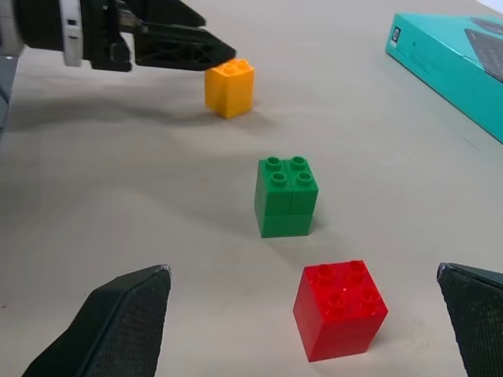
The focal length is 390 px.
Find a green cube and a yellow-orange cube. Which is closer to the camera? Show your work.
Green cube: pixel (286, 196), depth ≈ 21.6 cm
Yellow-orange cube: pixel (230, 88), depth ≈ 30.7 cm
Depths: 21.6 < 30.7
Closer: green cube
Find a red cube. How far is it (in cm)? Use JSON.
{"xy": [340, 309], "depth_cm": 15.8}
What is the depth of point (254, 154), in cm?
30.0
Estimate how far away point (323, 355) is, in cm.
18.2
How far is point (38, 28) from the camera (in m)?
0.238
